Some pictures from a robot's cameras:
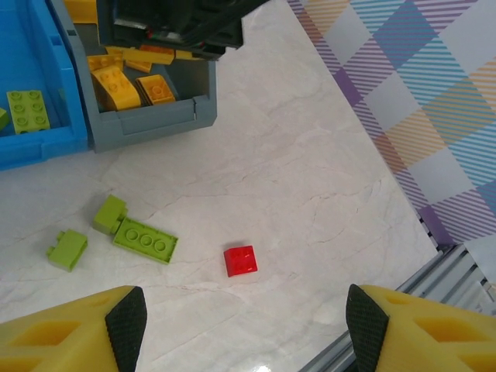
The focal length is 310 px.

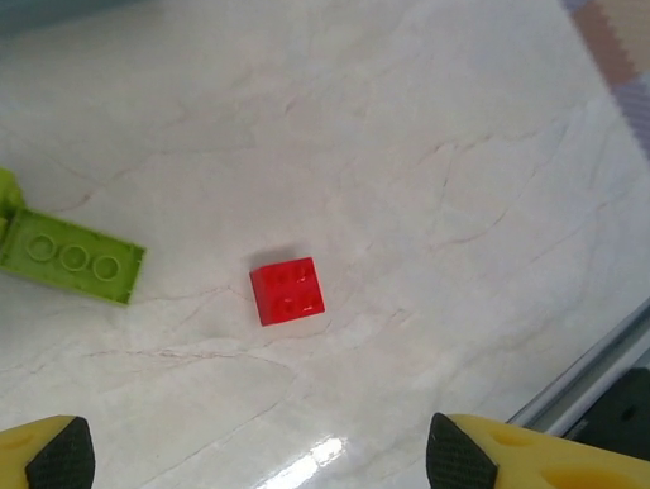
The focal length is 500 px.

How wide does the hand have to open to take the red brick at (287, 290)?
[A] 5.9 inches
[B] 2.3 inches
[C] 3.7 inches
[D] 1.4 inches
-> [D]
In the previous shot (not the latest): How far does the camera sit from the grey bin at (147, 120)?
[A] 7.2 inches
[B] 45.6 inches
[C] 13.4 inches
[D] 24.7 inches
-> [C]
